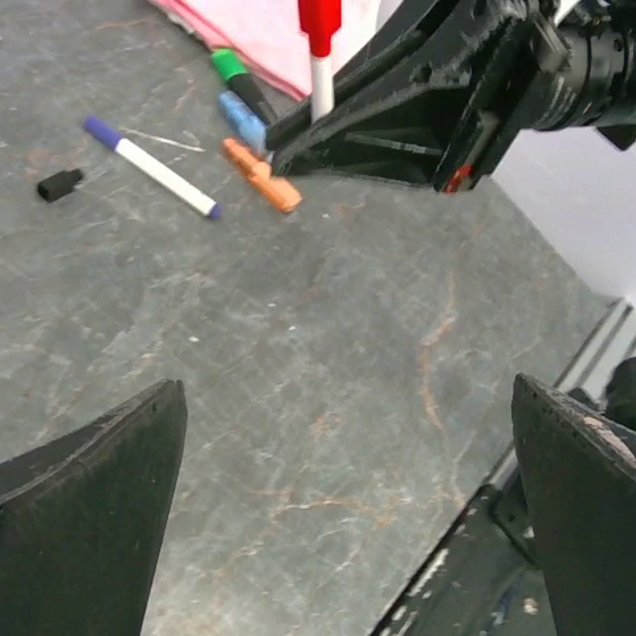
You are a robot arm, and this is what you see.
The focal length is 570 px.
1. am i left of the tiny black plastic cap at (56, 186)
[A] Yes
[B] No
B
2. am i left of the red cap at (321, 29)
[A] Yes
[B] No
B
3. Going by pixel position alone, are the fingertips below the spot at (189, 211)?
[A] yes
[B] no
A
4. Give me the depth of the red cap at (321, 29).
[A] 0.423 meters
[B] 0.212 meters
B
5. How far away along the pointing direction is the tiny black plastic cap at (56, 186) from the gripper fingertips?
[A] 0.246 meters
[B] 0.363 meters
A
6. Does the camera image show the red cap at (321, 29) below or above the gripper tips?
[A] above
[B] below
A
